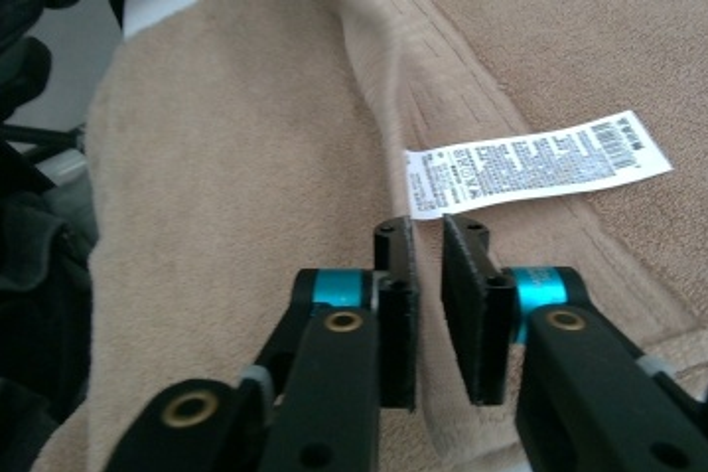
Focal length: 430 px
The physical length of the white label seen at (537, 164) comes to roughly 10.3 cm.
The white label seen at (537, 164) has a depth from the camera of 17.8 cm.
